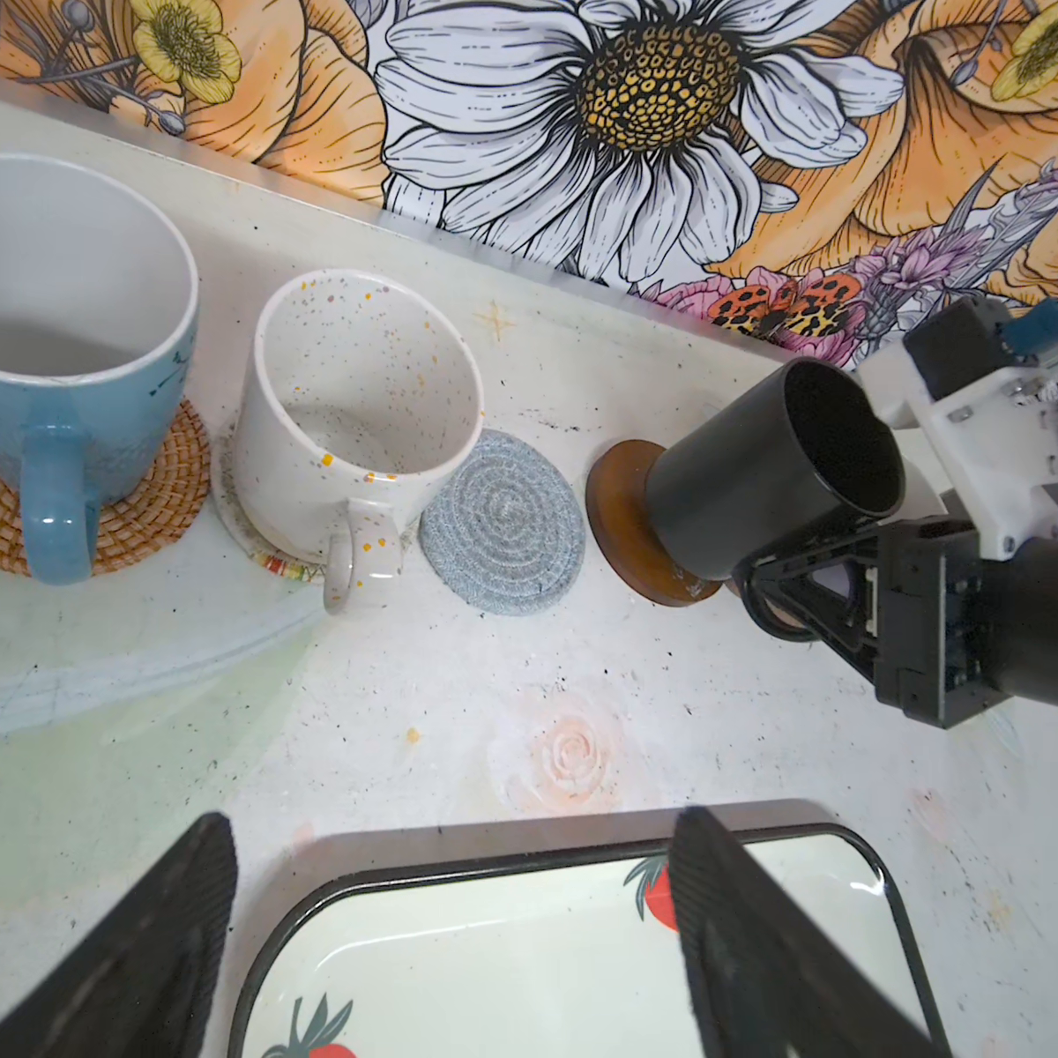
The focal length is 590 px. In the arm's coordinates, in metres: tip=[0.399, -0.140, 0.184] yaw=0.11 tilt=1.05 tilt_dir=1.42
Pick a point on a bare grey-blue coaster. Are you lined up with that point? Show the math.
Bare grey-blue coaster: at (503, 523)
Where the gripper would land, going straight down: (269, 875)
Gap right in the image ≈ 0.104 m
Gap up in the image ≈ 0.163 m
Image right, in the arm's axes = (cos(yaw), sin(yaw)) = (cos(0.11), sin(0.11)) = (0.994, 0.110)
Image up, in the arm's axes = (-sin(yaw), cos(yaw)) = (-0.110, 0.994)
Move = gap right × image right + gap up × image up = 0.104 × (0.994, 0.110) + 0.163 × (-0.110, 0.994) = (0.085, 0.173) m
Goal = tip + move = (0.399, -0.140) + (0.085, 0.173) = (0.484, 0.033) m
Length of the move = √(0.085² + 0.173²) = 0.193 m
Lined up (within 0.02 m)? 0.193 ≥ 0.02, so no
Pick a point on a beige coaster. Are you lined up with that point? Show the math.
Beige coaster: at (264, 547)
Where the gripper would land, going straight down: (269, 875)
Gap right in the image ≈ -0.023 m
Gap up in the image ≈ 0.122 m
Image right, in the arm's axes = (cos(yaw), sin(yaw)) = (cos(0.11), sin(0.11)) = (0.994, 0.110)
Image up, in the arm's axes = (-sin(yaw), cos(yaw)) = (-0.110, 0.994)
Move = gap right × image right + gap up × image up = -0.023 × (0.994, 0.110) + 0.122 × (-0.110, 0.994) = (-0.036, 0.119) m
Goal = tip + move = (0.399, -0.140) + (-0.036, 0.119) = (0.363, -0.021) m
Length of the move = √((-0.036)² + 0.119²) = 0.124 m
Lined up (within 0.02 m)? 0.124 ≥ 0.02, so no
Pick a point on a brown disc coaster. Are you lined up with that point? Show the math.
Brown disc coaster: at (622, 523)
Where the gripper would land, going straight down: (269, 875)
Gap right in the image ≈ 0.188 m
Gap up in the image ≈ 0.177 m
Image right, in the arm's axes = (cos(yaw), sin(yaw)) = (cos(0.11), sin(0.11)) = (0.994, 0.110)
Image up, in the arm's axes = (-sin(yaw), cos(yaw)) = (-0.110, 0.994)
Move = gap right × image right + gap up × image up = 0.188 × (0.994, 0.110) + 0.177 × (-0.110, 0.994) = (0.167, 0.197) m
Goal = tip + move = (0.399, -0.140) + (0.167, 0.197) = (0.566, 0.057) m
Length of the move = √(0.167² + 0.197²) = 0.258 m
Lined up (within 0.02 m)? 0.258 ≥ 0.02, so no
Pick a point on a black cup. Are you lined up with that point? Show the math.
Black cup: at (768, 468)
Where the gripper would land, going straight down: (269, 875)
Gap right in the image ≈ 0.195 m
Gap up in the image ≈ 0.157 m
Image right, in the arm's axes = (cos(yaw), sin(yaw)) = (cos(0.11), sin(0.11)) = (0.994, 0.110)
Image up, in the arm's axes = (-sin(yaw), cos(yaw)) = (-0.110, 0.994)
Move = gap right × image right + gap up × image up = 0.195 × (0.994, 0.110) + 0.157 × (-0.110, 0.994) = (0.177, 0.178) m
Goal = tip + move = (0.399, -0.140) + (0.177, 0.178) = (0.576, 0.038) m
Length of the move = √(0.177² + 0.178²) = 0.251 m
Lined up (within 0.02 m)? 0.251 ≥ 0.02, so no
